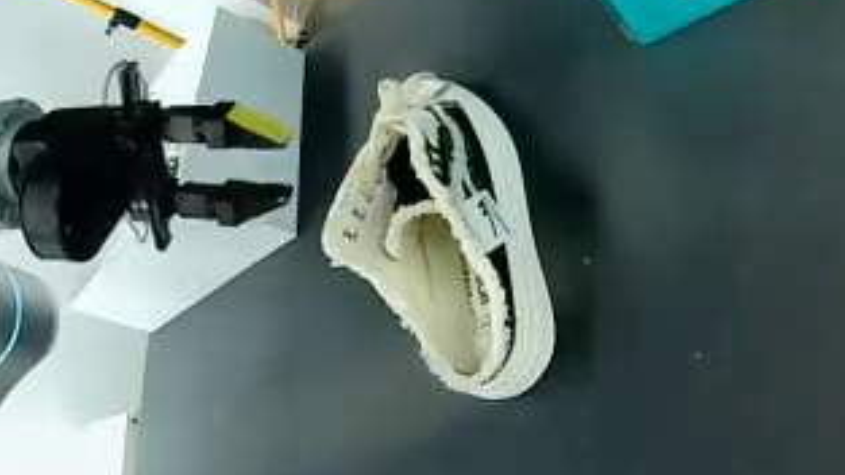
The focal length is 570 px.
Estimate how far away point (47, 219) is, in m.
0.287
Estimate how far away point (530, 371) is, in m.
0.311
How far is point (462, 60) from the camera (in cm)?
46.1
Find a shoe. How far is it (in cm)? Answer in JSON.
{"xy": [430, 211], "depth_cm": 33.6}
